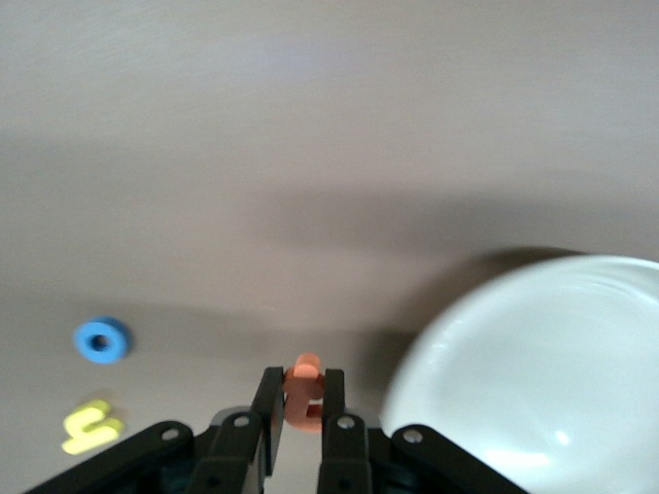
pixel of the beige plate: (x=556, y=349)
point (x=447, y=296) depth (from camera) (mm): 211
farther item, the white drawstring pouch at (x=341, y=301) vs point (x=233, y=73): not in the image
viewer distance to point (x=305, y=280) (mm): 208
